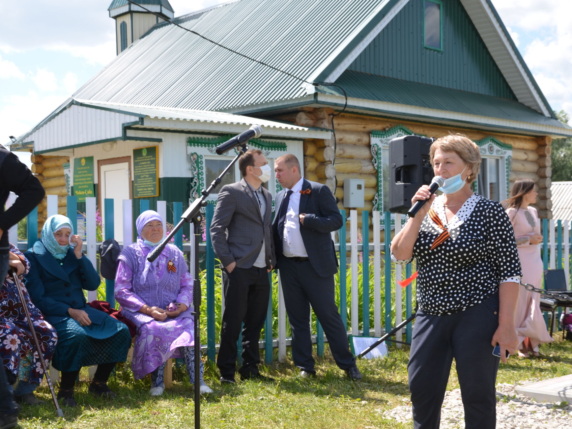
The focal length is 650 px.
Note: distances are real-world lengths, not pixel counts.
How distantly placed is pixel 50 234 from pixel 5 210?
2.67 ft

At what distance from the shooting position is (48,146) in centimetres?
1213

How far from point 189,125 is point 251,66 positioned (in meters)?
3.58

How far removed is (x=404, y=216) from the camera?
30.7 feet

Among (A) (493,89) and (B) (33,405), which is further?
(A) (493,89)

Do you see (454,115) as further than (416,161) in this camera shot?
Yes

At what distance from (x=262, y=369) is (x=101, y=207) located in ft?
21.5

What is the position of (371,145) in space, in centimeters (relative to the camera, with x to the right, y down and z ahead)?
(164, -132, 1237)

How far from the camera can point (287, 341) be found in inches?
262

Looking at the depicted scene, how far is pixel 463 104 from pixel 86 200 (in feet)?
33.0

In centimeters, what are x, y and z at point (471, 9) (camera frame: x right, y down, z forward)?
(416, -461, 1452)

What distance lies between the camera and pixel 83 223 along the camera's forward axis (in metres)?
11.3

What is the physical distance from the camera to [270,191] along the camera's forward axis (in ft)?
38.3

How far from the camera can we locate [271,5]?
15487 mm

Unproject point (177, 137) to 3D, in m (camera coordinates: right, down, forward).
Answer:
(-1.79, -1.27, 10.69)

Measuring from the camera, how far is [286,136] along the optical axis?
11078 mm

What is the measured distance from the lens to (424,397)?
3117 mm

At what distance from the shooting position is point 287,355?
6.63m

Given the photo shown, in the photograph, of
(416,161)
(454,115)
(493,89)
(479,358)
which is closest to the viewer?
(479,358)

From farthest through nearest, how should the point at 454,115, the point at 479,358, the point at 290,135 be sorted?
1. the point at 454,115
2. the point at 290,135
3. the point at 479,358

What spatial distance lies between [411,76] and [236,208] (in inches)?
358

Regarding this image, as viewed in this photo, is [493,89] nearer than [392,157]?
No

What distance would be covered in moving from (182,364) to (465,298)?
3.32m
